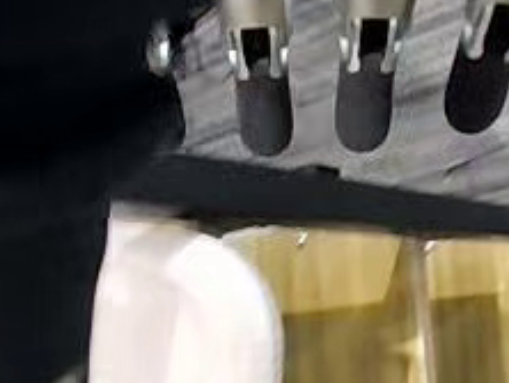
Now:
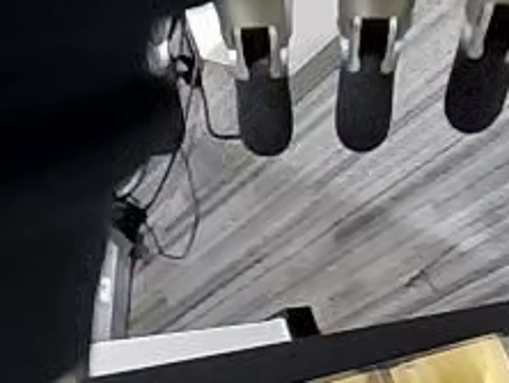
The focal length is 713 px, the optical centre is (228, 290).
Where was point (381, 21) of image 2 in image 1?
on the gripper
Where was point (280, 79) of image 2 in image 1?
on the gripper
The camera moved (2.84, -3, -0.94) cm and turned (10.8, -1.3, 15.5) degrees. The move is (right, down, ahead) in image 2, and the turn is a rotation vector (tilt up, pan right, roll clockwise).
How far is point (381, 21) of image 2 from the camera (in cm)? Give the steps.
Same point in image 1: it moves with the camera, so can't triangulate
Depth by eye ≈ 15.2 cm
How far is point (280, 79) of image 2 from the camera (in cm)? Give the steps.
Same point in image 1: it moves with the camera, so can't triangulate
Depth by eye ≈ 17.1 cm
